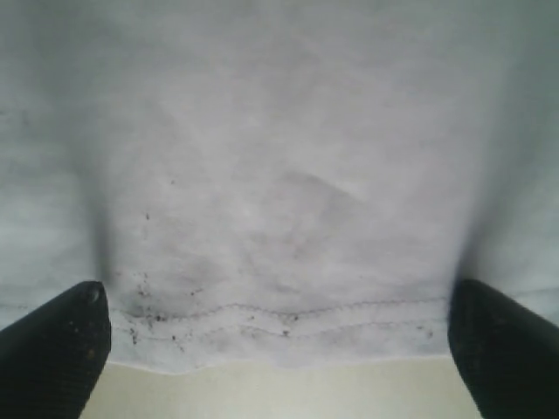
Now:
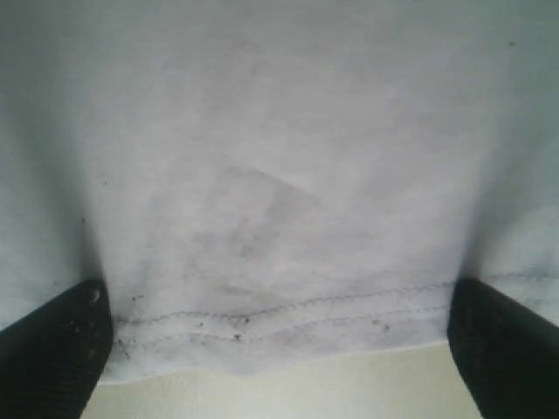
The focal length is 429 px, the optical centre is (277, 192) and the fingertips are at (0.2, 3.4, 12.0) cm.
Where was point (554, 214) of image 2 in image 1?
out of view
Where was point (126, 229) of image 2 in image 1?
[188, 226]
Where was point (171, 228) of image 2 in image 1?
[230, 226]
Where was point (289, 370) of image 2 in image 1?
[333, 369]
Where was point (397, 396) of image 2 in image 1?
[438, 403]
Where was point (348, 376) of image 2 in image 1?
[391, 380]
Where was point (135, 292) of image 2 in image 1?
[194, 287]
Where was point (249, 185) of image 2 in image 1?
[303, 190]
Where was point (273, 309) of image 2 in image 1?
[321, 309]
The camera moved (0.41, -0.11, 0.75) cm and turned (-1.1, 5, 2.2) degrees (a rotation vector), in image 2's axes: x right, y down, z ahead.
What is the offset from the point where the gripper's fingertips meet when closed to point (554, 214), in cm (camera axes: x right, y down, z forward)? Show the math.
In image 1: out of view, so can't triangulate
Estimated depth ≈ 11.2 cm
Right of the camera = (x - centre x) * depth / focal length = (554 - 277) * 11.2 / 429 = 7.2 cm
Down from the camera = (y - centre y) * depth / focal length = (214 - 192) * 11.2 / 429 = 0.6 cm
Offset = (right, down, depth) - fingertips = (7.2, 0.6, 11.2) - (0.2, 3.4, 12.0) = (7.0, -2.8, -0.8) cm
Between the fingers? no
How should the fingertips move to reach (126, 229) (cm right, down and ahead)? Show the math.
In image 1: (188, 226)
Lens distortion: small
Corrected for the turn = (188, 226) rotated by (1.1, -5, -2.2) degrees = (150, 223)
Shift in x = 150 - 126 = 24 px
Pixels from centre = 150 - 277 = -127 px
Depth = (focal length * move right - pixels from centre * move ahead) / shift = (429 * 0.41 - (-127) * 0.75) / 24 = (175.89 - (-95.25)) / 24 = 271.14 / 24 = 11.3 cm
Right of the camera = (x - centre x) * depth / focal length = (126 - 277) * 11.3 / 429 = -4.0 cm
Down from the camera = (y - centre y) * depth / focal length = (229 - 192) * 11.3 / 429 = 1.0 cm
Offset = (right, down, depth) - fingertips = (-4.0, 1.0, 11.3) - (0.2, 3.4, 12.0) = (-4.2, -2.4, -0.7) cm
Between the fingers? no
